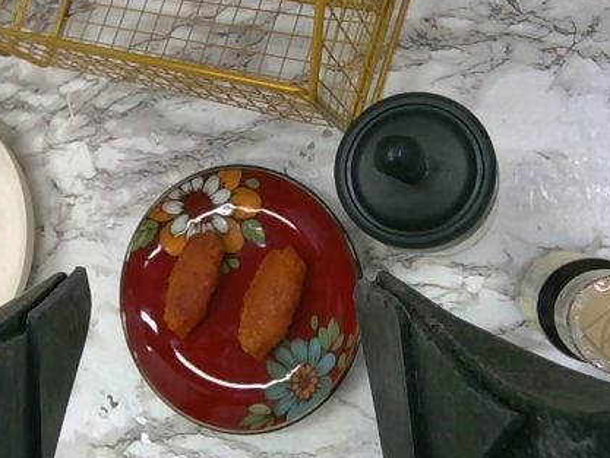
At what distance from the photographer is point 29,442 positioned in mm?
106

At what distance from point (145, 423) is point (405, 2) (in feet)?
1.030

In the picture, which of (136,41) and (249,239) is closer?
(249,239)

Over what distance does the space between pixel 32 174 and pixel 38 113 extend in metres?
0.048

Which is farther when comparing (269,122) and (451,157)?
(269,122)

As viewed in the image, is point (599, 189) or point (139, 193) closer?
point (599, 189)

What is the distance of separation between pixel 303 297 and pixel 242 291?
4.0cm

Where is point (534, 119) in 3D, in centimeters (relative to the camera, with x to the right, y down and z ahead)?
(12.3, -5.9, 31.8)

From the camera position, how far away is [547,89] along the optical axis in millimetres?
317

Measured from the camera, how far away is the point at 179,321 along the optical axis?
0.352 metres

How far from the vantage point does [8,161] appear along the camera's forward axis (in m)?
0.419

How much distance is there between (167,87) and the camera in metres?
0.383

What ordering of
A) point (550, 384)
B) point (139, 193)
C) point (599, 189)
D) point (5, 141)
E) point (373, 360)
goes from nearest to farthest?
point (550, 384)
point (373, 360)
point (599, 189)
point (139, 193)
point (5, 141)

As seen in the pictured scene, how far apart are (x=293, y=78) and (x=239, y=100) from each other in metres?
0.037

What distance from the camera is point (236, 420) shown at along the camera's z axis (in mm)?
341

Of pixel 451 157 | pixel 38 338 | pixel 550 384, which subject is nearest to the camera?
pixel 550 384

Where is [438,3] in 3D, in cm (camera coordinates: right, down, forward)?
(7.7, -13.1, 33.6)

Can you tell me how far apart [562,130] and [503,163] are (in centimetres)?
3.3

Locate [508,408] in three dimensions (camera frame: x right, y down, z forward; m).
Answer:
(0.025, 0.022, 0.074)

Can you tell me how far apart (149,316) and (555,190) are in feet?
0.816

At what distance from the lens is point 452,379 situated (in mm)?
90

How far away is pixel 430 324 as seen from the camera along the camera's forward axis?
0.353 ft

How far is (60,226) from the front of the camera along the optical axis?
1.337 feet
